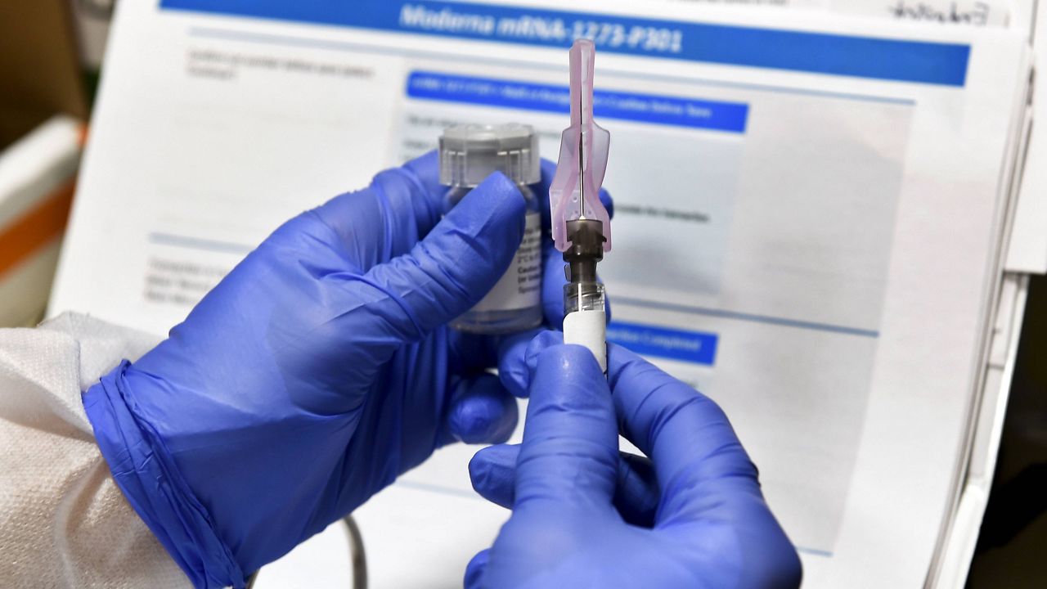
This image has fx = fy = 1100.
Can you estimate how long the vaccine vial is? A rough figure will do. Around 4cm long.
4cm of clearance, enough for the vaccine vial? yes
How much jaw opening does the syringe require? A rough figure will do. Roughly 1cm.
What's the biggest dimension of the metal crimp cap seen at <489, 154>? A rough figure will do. Somewhere around 2cm.
